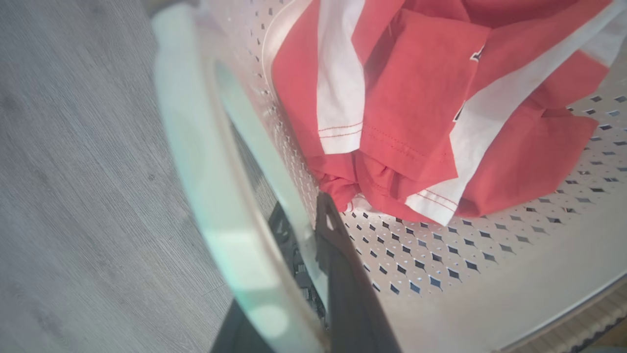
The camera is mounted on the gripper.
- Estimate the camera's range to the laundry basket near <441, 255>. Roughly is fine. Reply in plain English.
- That's 17 cm.
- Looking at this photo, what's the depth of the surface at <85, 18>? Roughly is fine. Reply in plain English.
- It's roughly 33 cm from the lens.
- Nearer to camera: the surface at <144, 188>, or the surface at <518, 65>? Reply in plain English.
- The surface at <518, 65> is the nearer one.
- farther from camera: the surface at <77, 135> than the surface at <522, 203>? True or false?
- True.
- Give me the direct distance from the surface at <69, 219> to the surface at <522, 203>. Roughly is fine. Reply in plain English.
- roughly 60 cm
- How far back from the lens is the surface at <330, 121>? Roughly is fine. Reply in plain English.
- Roughly 15 cm.
